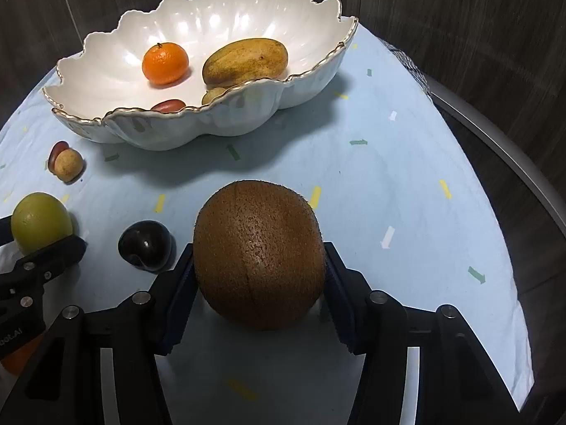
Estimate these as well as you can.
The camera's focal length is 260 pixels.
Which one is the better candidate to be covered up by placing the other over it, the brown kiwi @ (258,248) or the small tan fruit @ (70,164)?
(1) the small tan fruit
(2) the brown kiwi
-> 1
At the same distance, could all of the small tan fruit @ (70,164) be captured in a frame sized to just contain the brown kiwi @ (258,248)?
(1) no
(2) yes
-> 2
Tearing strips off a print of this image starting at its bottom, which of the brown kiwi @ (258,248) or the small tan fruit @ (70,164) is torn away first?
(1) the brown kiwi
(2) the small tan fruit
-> 1
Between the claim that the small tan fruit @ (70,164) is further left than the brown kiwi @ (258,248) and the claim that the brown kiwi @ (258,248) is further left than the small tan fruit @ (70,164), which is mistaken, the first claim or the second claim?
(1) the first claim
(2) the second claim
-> 2
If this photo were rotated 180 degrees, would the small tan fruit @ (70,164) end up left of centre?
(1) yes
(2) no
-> 2
